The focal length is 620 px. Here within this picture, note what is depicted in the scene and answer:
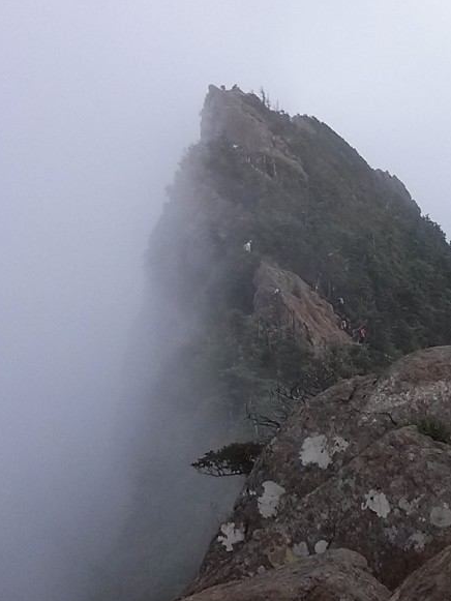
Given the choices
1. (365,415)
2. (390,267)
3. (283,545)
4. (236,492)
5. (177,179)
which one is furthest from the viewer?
(177,179)

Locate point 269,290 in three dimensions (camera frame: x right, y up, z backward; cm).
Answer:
(305, 72, -4263)

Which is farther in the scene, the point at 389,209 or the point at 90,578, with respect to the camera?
the point at 389,209

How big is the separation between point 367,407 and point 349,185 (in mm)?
61435

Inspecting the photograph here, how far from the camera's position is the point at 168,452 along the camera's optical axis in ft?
126

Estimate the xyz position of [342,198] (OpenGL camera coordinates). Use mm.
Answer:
(12161, 10602, -63750)

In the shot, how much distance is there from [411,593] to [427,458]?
3720mm

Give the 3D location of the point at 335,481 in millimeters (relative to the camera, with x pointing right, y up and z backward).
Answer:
(1415, -2323, -7853)

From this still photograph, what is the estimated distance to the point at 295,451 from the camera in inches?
359

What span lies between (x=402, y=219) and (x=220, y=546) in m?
65.1

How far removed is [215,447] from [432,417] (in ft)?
83.9

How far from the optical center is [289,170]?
61984mm

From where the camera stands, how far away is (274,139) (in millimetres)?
65343

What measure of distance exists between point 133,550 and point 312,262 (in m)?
27.2

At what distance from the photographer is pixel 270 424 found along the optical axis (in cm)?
2170

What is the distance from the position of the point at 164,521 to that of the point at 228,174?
3422 centimetres

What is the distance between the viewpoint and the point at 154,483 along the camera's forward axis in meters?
37.7

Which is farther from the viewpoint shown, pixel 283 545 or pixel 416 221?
pixel 416 221

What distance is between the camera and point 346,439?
899cm

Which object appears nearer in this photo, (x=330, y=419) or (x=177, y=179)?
(x=330, y=419)

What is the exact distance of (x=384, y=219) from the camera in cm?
6512

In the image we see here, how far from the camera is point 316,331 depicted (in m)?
41.3

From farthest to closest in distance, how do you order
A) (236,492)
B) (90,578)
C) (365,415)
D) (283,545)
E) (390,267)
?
(390,267), (90,578), (236,492), (365,415), (283,545)
